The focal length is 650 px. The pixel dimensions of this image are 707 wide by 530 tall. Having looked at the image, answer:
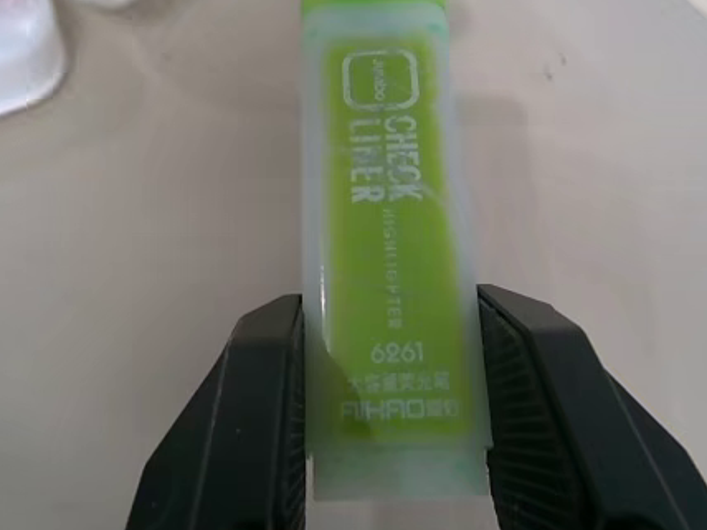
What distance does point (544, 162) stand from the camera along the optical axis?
0.495 feet

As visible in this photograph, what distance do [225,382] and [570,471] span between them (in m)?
0.035

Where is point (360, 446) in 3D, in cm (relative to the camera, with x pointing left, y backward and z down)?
(-0.1, -8.2, 2.3)

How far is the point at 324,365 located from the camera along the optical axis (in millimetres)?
84

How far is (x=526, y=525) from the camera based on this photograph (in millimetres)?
71

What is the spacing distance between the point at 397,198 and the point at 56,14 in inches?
4.15

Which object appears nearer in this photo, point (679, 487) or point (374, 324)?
point (679, 487)

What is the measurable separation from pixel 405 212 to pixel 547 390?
0.032 meters

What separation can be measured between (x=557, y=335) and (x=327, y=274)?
3.0 centimetres

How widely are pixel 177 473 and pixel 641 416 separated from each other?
0.046m

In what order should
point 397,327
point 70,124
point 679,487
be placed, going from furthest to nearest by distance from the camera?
point 70,124, point 397,327, point 679,487

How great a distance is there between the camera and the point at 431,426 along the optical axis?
82 millimetres

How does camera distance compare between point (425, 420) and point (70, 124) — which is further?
point (70, 124)

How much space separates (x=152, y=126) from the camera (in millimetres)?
136

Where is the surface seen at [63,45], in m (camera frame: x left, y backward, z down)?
(0.065, -0.142, -0.049)

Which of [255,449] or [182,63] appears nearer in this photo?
[255,449]

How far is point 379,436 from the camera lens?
3.22 inches

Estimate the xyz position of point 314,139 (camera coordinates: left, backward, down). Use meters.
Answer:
(0.006, -0.095, -0.018)

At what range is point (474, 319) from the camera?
8.7cm

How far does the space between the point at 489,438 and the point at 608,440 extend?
21 millimetres

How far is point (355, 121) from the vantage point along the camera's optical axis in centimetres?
9.4

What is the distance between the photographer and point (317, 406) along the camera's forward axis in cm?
8.3

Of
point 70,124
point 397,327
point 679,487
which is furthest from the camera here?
point 70,124
